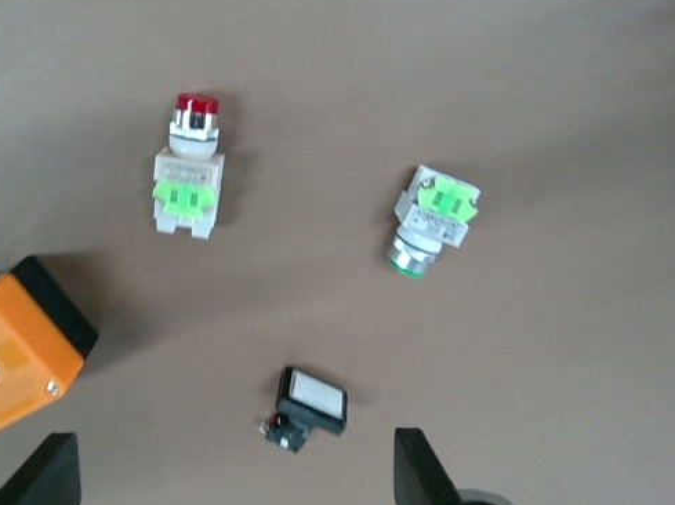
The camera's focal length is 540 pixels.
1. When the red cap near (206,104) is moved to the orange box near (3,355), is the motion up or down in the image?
Down.
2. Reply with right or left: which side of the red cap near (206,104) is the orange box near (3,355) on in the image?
Left.
